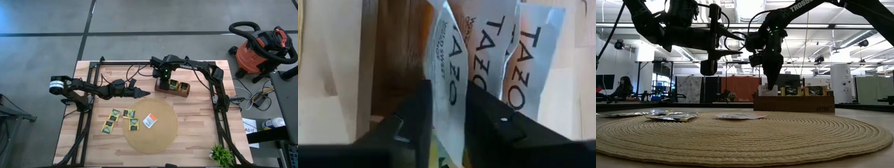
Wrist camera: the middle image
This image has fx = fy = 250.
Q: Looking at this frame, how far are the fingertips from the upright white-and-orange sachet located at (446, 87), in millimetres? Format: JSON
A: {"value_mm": 4}
